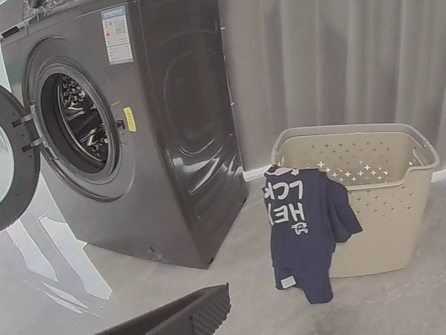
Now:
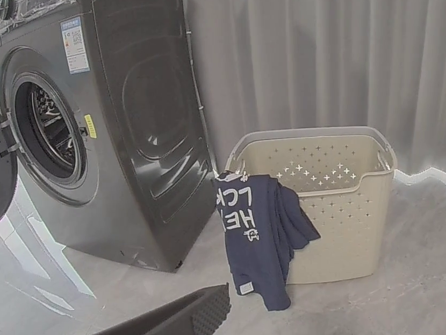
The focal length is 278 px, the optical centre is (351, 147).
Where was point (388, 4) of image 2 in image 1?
[418, 5]
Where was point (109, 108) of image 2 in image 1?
[151, 100]
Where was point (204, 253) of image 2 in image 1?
[236, 249]
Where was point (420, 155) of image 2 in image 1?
[444, 152]
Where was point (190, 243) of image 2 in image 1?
[221, 240]
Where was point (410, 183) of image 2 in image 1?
[434, 180]
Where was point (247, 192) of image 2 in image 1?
[298, 186]
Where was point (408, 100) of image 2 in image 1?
[433, 99]
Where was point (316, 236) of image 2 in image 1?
[359, 229]
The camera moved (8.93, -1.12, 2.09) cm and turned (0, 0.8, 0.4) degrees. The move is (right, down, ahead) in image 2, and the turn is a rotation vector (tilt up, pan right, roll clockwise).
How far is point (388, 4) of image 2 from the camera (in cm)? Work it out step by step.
Match in image 1: (418, 5)
Lens distortion: too large to triangulate
Estimated depth ≈ 85.6 cm
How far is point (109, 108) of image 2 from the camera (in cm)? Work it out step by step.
Match in image 1: (151, 100)
Lens distortion: too large to triangulate
Estimated depth ≈ 47.0 cm
